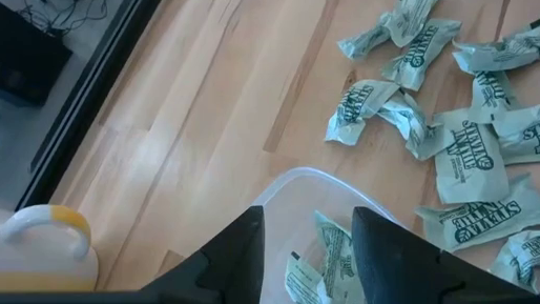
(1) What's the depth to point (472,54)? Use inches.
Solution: 7.4
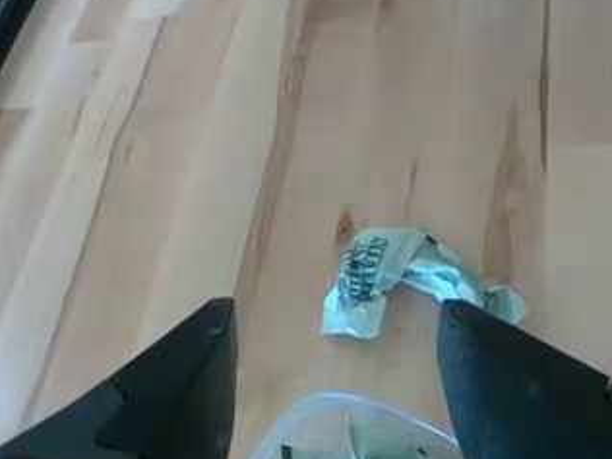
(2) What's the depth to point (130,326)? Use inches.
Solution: 11.7
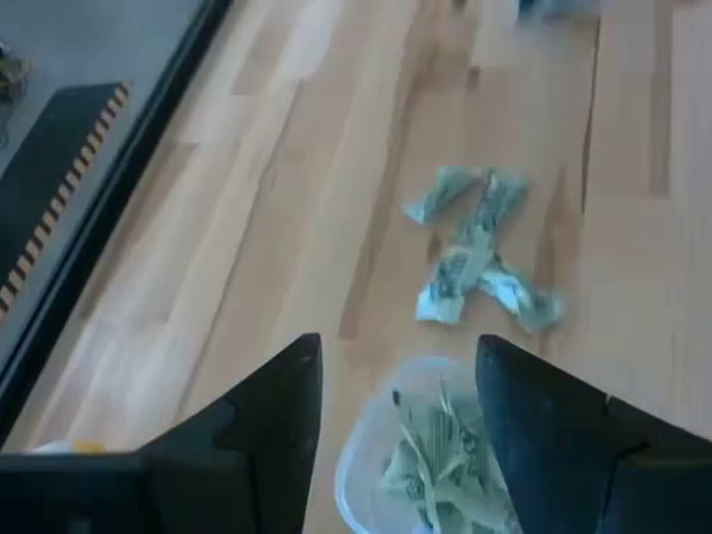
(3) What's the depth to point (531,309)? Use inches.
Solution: 9.8
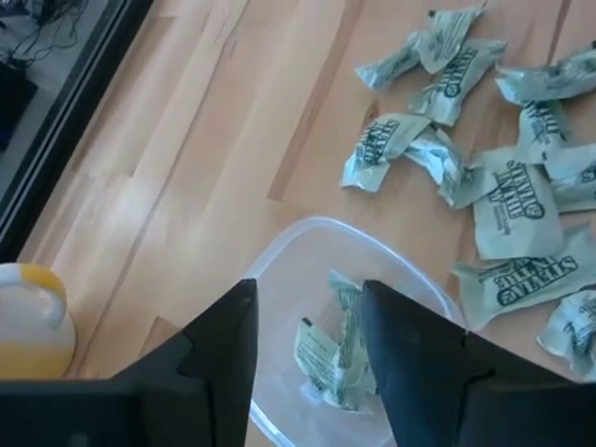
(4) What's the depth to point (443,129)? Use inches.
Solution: 8.8
